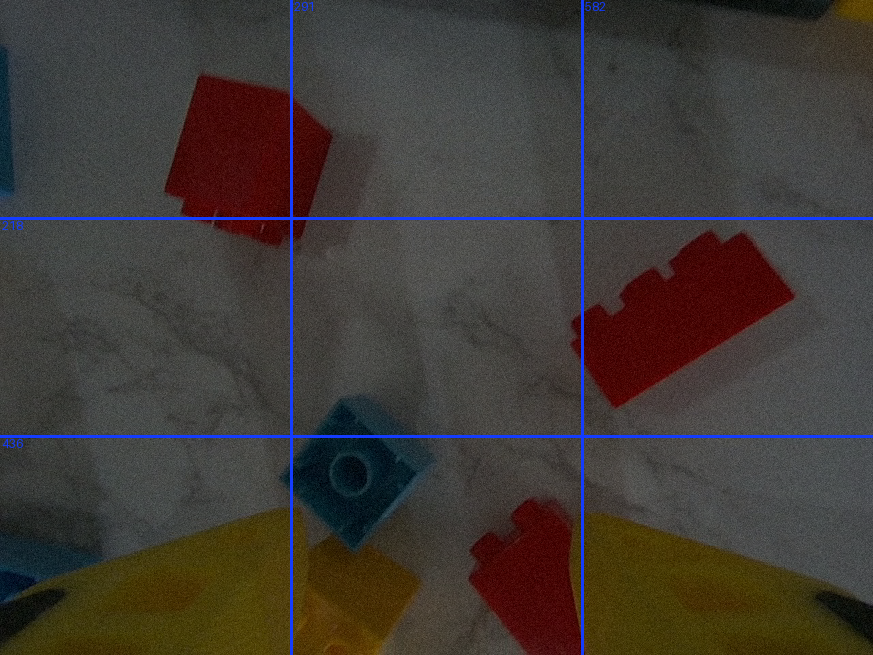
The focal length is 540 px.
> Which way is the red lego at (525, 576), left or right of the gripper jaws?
right
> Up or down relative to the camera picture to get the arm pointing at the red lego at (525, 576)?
down
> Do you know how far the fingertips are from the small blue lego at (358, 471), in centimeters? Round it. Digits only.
7
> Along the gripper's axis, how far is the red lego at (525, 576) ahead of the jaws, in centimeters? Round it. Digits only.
4
